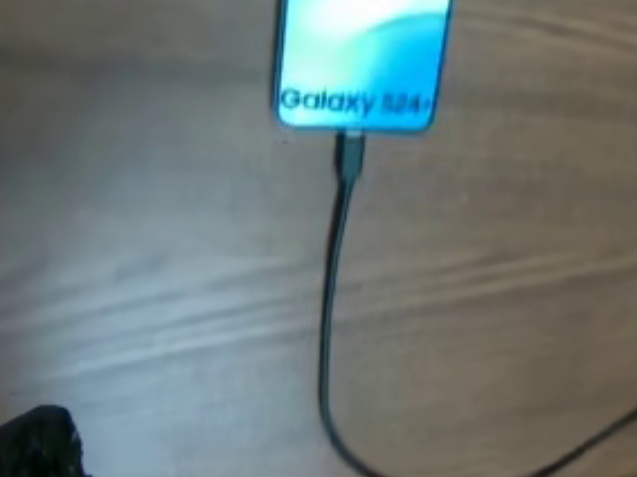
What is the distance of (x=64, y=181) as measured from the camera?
1.064 ft

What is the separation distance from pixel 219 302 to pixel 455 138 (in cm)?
14.0

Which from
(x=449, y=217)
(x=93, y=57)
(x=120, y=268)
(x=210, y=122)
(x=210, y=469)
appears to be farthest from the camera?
(x=210, y=469)

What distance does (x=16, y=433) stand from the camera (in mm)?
92

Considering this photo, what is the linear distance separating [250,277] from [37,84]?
0.416 feet

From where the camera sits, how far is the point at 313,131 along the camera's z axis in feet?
1.11

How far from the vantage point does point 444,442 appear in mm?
447

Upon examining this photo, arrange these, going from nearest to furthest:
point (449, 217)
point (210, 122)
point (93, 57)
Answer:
point (93, 57) < point (210, 122) < point (449, 217)

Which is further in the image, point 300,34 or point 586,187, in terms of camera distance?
point 586,187

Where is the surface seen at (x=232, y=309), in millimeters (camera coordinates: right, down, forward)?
(-40, 34, 371)

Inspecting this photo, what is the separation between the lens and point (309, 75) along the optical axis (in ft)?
1.04

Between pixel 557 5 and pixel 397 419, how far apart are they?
0.809 ft

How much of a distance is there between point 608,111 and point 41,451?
345 millimetres

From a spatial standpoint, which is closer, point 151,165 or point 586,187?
point 151,165

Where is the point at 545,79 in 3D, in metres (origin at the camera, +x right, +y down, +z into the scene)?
(0.114, -0.080, 0.353)

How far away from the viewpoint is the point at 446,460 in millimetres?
455

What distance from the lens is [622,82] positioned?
364 millimetres

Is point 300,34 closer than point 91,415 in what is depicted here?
Yes

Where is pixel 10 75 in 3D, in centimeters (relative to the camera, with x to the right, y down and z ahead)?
(-11.7, -6.4, 30.1)

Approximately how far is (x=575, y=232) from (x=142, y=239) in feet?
0.75

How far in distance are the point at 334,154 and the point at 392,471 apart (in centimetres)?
20.9

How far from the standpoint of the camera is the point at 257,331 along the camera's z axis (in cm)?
38.0

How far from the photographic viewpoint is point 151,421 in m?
0.39
